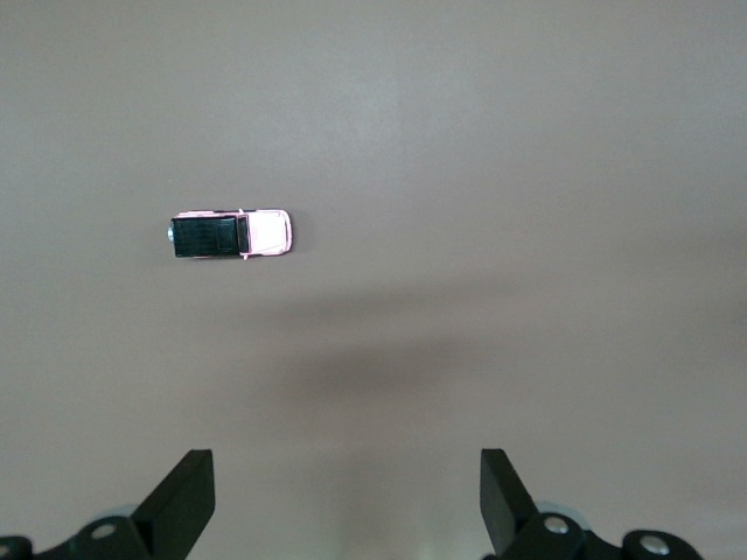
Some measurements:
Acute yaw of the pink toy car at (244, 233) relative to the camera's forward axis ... 88 degrees
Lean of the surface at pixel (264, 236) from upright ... 75 degrees
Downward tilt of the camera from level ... 79 degrees
